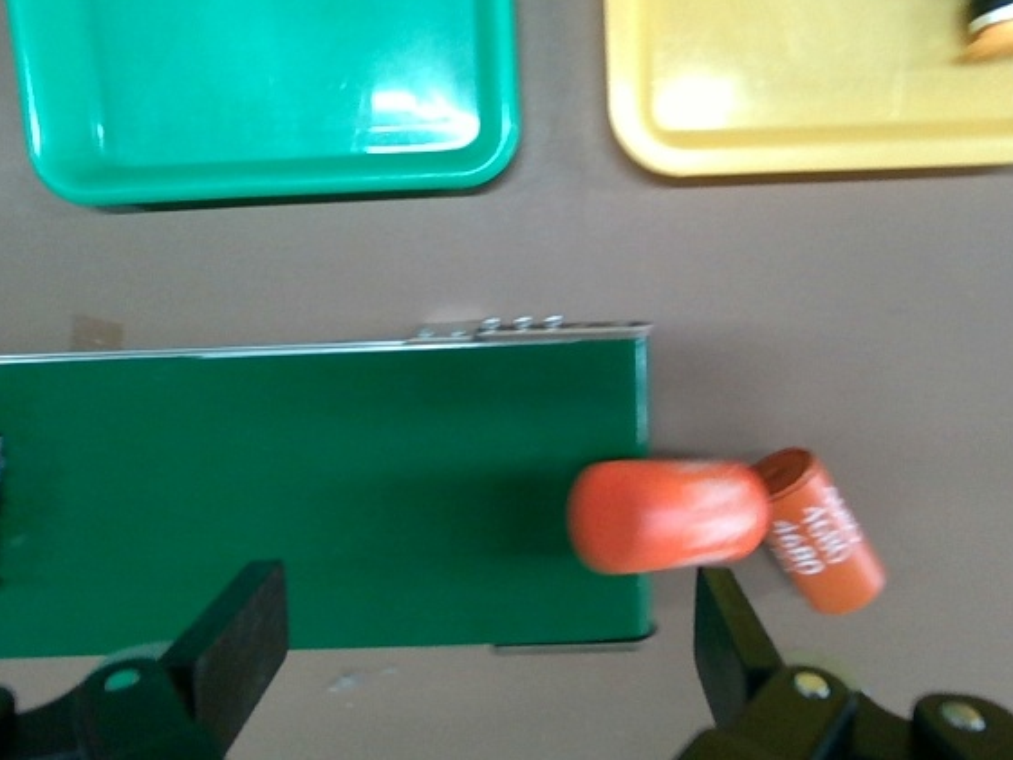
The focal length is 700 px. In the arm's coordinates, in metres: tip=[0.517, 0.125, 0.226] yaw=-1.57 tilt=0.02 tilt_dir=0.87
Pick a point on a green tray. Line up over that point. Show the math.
Green tray: at (219, 46)
Spot straight below the gripper: (522, 421)
Offset right in the image: about -0.162 m
Offset up in the image: about 0.192 m
Image right, in the arm's axes = (cos(yaw), sin(yaw)) = (cos(-1.57), sin(-1.57)) = (0.001, -1.000)
Image up, in the arm's axes = (-sin(yaw), cos(yaw)) = (1.000, 0.001)
Move = offset right * image right + offset up * image up = -0.162 * (0.001, -1.000) + 0.192 * (1.000, 0.001) = (0.192, 0.162) m
Goal = tip + move = (0.517, 0.125) + (0.192, 0.162) = (0.709, 0.287) m
Distance to move = sqrt(0.192^2 + 0.162^2) = 0.251 m
Already lined up (within 0.02 m)? 0.251 >= 0.02, so no
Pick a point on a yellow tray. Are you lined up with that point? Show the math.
Yellow tray: at (784, 27)
Spot straight below the gripper: (522, 421)
Offset right in the image: about 0.139 m
Offset up in the image: about 0.195 m
Image right, in the arm's axes = (cos(yaw), sin(yaw)) = (cos(-1.57), sin(-1.57)) = (0.001, -1.000)
Image up, in the arm's axes = (-sin(yaw), cos(yaw)) = (1.000, 0.001)
Move = offset right * image right + offset up * image up = 0.139 * (0.001, -1.000) + 0.195 * (1.000, 0.001) = (0.195, -0.139) m
Goal = tip + move = (0.517, 0.125) + (0.195, -0.139) = (0.712, -0.014) m
Distance to move = sqrt(0.195^2 + (-0.139)^2) = 0.239 m
Lined up (within 0.02 m)? 0.239 >= 0.02, so no
